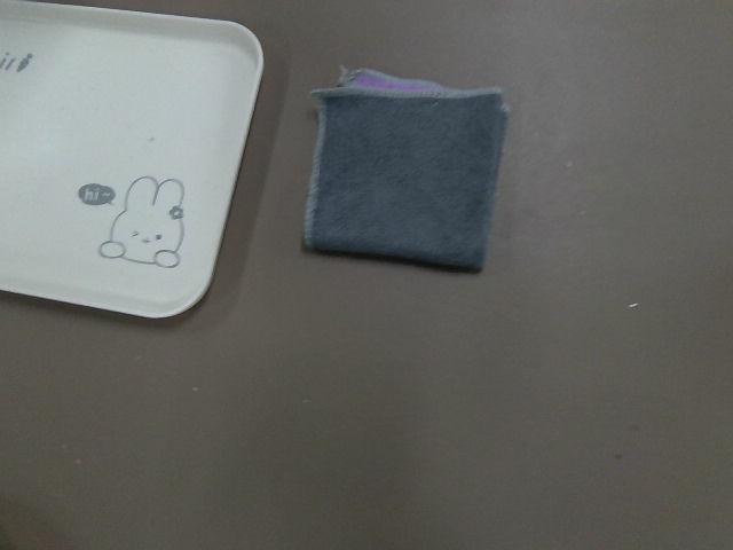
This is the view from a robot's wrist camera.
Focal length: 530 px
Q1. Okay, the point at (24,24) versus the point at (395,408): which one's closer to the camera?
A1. the point at (395,408)

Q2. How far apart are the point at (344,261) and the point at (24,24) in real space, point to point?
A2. 32.7 centimeters

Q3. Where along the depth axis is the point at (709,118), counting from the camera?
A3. 35.9 centimeters

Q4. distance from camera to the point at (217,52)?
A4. 39.9 centimeters

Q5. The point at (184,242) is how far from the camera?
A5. 36.9 centimeters

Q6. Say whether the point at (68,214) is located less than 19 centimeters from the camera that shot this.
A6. no

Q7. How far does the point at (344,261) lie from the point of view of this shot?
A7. 35.9 centimeters

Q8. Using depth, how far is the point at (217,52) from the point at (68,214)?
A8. 16.2 centimeters

